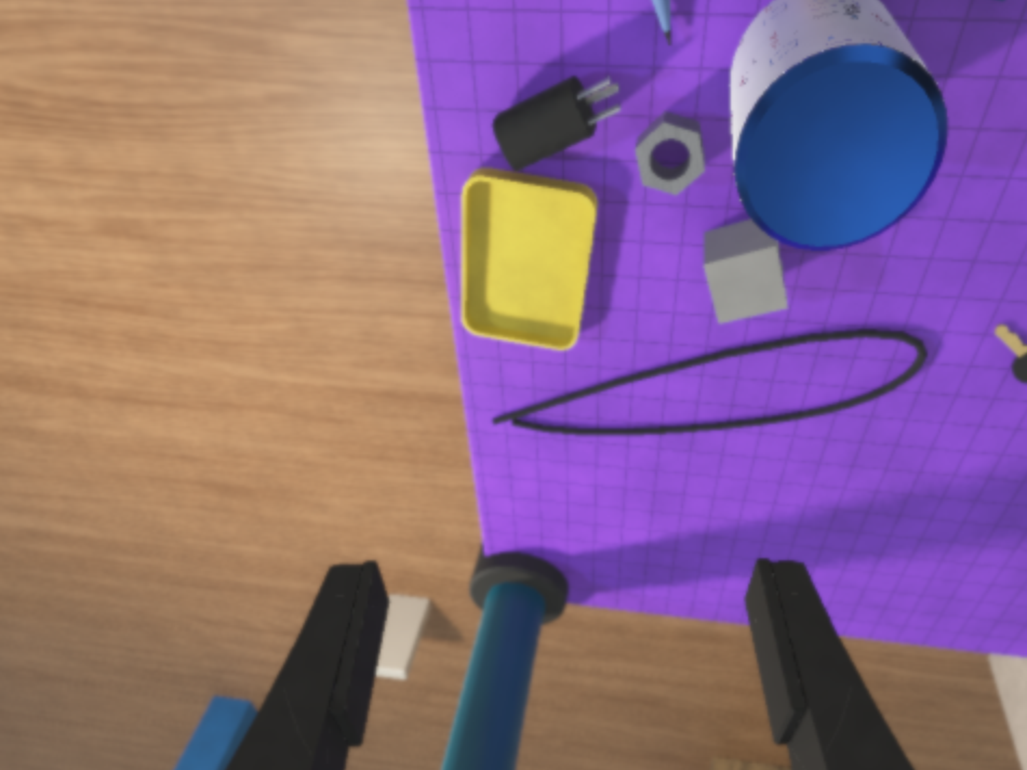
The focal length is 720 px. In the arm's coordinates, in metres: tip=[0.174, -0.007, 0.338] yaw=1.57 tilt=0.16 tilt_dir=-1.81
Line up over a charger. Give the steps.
Charger: pixel (550, 122)
Going straight down, the gripper lands at: (662, 53)
Gap right in the picture ≈ -0.051 m
Gap up in the picture ≈ -0.025 m
Picture right, in the arm's axes = (cos(yaw), sin(yaw)) = (cos(1.57), sin(1.57)) = (0.001, 1.000)
Picture up, in the arm's axes = (-sin(yaw), cos(yaw)) = (-1.000, 0.001)
Move = gap right * picture right + gap up * picture up = -0.051 * (0.001, 1.000) + (-0.025) * (-1.000, 0.001) = (0.025, -0.051) m
Goal = tip + move = (0.174, -0.007) + (0.025, -0.051) = (0.199, -0.058) m
Length of the move = sqrt(0.025^2 + (-0.051)^2) = 0.057 m
Lined up to begin with (within 0.02 m)? 0.057 >= 0.02, so no
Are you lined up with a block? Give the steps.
Block: pixel (742, 271)
Going straight down, the gripper lands at: (662, 53)
Gap right in the picture ≈ 0.051 m
Gap up in the picture ≈ -0.091 m
Picture right, in the arm's axes = (cos(yaw), sin(yaw)) = (cos(1.57), sin(1.57)) = (0.001, 1.000)
Picture up, in the arm's axes = (-sin(yaw), cos(yaw)) = (-1.000, 0.001)
Move = gap right * picture right + gap up * picture up = 0.051 * (0.001, 1.000) + (-0.091) * (-1.000, 0.001) = (0.091, 0.051) m
Goal = tip + move = (0.174, -0.007) + (0.091, 0.051) = (0.265, 0.044) m
Length of the move = sqrt(0.091^2 + 0.051^2) = 0.104 m
Lined up (within 0.02 m)? 0.104 >= 0.02, so no
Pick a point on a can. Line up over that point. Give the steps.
Can: pixel (831, 117)
Going straight down, the gripper lands at: (662, 53)
Gap right in the picture ≈ 0.064 m
Gap up in the picture ≈ 0.009 m (measured parallel to the ground, though from here the point appears below the landing spot)
Picture right, in the arm's axes = (cos(yaw), sin(yaw)) = (cos(1.57), sin(1.57)) = (0.001, 1.000)
Picture up, in the arm's axes = (-sin(yaw), cos(yaw)) = (-1.000, 0.001)
Move = gap right * picture right + gap up * picture up = 0.064 * (0.001, 1.000) + 0.009 * (-1.000, 0.001) = (-0.009, 0.064) m
Goal = tip + move = (0.174, -0.007) + (-0.009, 0.064) = (0.165, 0.057) m
Length of the move = sqrt((-0.009)^2 + 0.064^2) = 0.065 m
Lined up to begin with (within 0.02 m)? 0.065 >= 0.02, so no
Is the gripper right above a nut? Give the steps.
Nut: pixel (679, 174)
Going straight down, the gripper lands at: (662, 53)
Gap right in the picture ≈ 0.014 m
Gap up in the picture ≈ -0.052 m
Picture right, in the arm's axes = (cos(yaw), sin(yaw)) = (cos(1.57), sin(1.57)) = (0.001, 1.000)
Picture up, in the arm's axes = (-sin(yaw), cos(yaw)) = (-1.000, 0.001)
Move = gap right * picture right + gap up * picture up = 0.014 * (0.001, 1.000) + (-0.052) * (-1.000, 0.001) = (0.052, 0.014) m
Goal = tip + move = (0.174, -0.007) + (0.052, 0.014) = (0.226, 0.007) m
Length of the move = sqrt(0.052^2 + 0.014^2) = 0.054 m
Lined up (within 0.02 m)? 0.054 >= 0.02, so no
